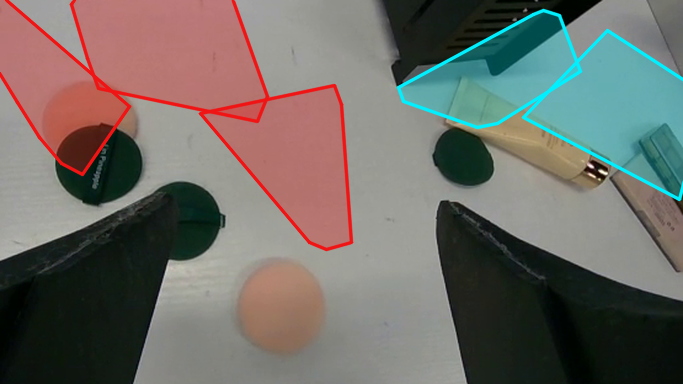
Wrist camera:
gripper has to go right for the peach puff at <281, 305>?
no

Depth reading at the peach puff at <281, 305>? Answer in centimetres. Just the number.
33.1

